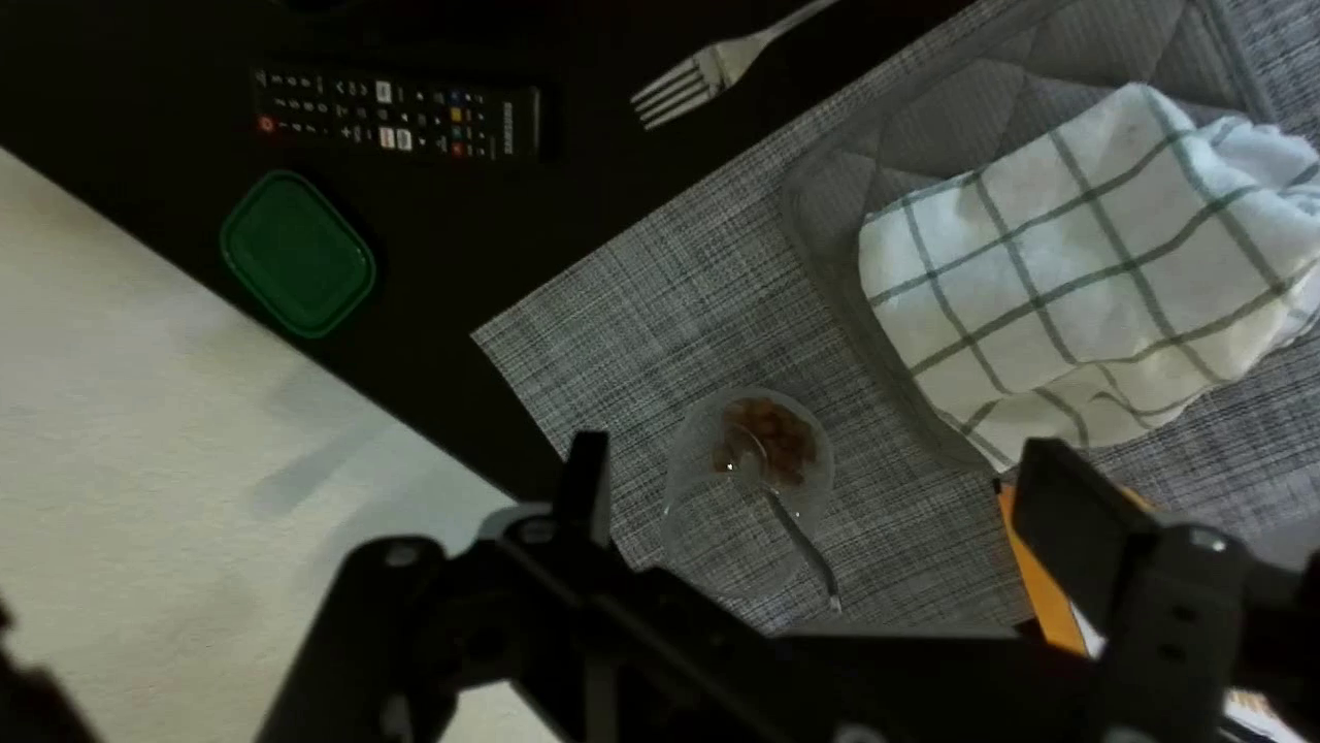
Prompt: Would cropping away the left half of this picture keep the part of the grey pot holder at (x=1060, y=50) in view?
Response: yes

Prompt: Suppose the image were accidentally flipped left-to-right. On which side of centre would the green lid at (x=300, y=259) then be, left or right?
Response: right

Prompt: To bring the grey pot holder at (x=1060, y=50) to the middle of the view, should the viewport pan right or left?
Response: right

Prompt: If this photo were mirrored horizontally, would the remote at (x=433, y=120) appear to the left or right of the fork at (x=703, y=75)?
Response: right

